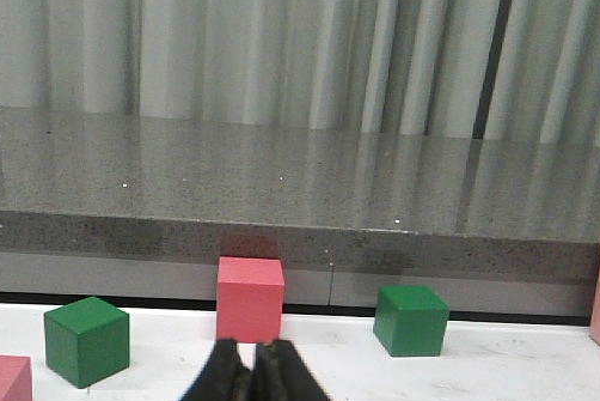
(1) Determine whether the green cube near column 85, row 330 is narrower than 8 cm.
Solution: Yes.
